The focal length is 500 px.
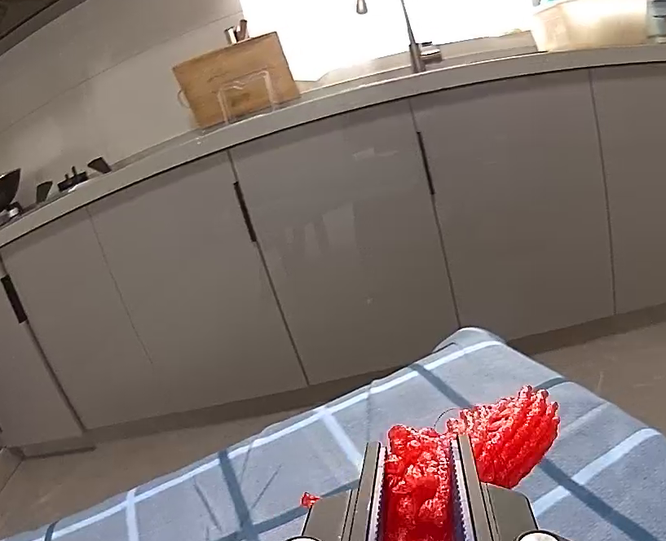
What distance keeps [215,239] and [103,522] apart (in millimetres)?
882

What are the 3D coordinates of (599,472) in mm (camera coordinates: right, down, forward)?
(183, 138, 294)

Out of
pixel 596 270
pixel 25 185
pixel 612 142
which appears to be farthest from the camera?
pixel 25 185

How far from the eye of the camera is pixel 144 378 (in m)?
1.384

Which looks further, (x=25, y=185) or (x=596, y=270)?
(x=25, y=185)

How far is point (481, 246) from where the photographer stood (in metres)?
1.167

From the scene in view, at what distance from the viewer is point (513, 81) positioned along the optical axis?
1.025 metres

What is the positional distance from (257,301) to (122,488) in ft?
2.261

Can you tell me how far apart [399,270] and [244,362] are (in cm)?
48.6

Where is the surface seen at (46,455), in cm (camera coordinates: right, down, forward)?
(-109.8, 63.6, 157.6)

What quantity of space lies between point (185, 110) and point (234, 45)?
0.325 m

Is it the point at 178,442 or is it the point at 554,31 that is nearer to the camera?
the point at 554,31

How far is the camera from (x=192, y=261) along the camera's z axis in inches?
49.08

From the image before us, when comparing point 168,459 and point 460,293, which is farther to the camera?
point 168,459

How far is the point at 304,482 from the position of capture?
0.382 m

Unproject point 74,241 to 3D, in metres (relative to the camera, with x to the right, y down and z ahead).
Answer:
(-0.711, -0.095, 1.255)

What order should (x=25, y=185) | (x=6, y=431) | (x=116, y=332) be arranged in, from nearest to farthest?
(x=116, y=332), (x=6, y=431), (x=25, y=185)

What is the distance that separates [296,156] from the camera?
3.724ft

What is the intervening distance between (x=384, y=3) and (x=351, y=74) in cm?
26.3

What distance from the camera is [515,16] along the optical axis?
1.458 meters

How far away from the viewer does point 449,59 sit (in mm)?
1483

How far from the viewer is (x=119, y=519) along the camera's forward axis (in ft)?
1.297

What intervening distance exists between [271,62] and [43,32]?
1.022 m
